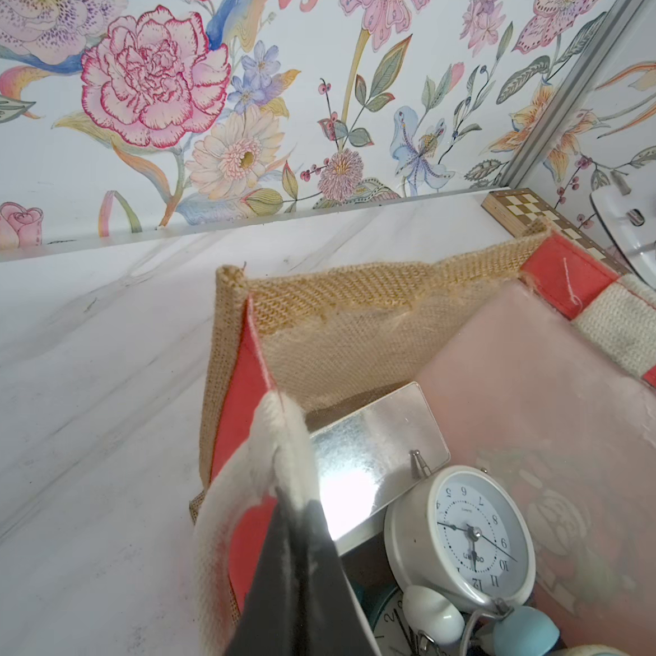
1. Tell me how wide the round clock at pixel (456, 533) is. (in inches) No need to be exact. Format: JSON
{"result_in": 3}
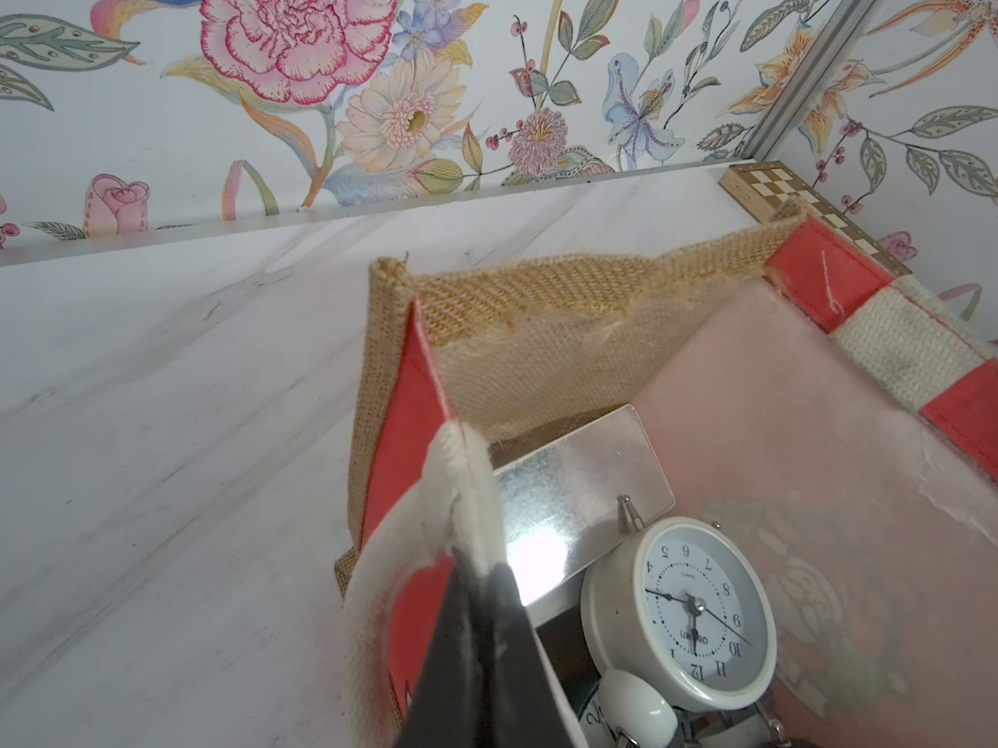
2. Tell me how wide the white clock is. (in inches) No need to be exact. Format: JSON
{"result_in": 3}
